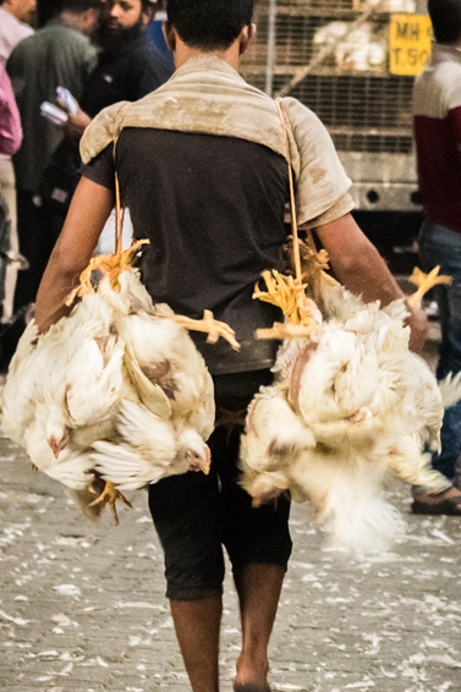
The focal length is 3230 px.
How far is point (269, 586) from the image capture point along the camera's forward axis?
9199mm

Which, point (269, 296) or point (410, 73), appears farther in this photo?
point (410, 73)

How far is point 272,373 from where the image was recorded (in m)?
8.98

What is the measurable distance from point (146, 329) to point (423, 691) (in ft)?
8.31

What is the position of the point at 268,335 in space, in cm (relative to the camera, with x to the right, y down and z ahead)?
(10, -3, 870)

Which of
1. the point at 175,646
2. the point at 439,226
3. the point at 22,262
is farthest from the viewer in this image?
the point at 22,262

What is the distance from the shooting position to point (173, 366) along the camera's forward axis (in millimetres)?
8508

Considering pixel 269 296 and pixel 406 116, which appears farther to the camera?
pixel 406 116

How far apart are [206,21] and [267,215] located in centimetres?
56

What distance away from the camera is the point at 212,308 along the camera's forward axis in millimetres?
8805

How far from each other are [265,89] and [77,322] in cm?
2020

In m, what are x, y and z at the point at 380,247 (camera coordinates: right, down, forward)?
(1.35, -0.88, 28.91)

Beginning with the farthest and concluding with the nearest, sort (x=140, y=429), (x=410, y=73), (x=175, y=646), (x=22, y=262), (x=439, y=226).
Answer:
(x=410, y=73) → (x=22, y=262) → (x=439, y=226) → (x=175, y=646) → (x=140, y=429)

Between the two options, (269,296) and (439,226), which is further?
(439,226)

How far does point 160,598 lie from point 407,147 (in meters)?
16.6

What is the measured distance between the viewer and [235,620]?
39.8 feet

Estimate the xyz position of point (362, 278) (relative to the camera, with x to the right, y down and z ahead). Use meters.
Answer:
(0.37, -0.19, 8.97)

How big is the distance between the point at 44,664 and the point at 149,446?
2.80 m

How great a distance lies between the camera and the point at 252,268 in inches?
350

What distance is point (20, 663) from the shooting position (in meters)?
11.0

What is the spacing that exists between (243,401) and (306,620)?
330cm

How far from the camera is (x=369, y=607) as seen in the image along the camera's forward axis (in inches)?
493

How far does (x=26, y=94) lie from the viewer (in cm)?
2370
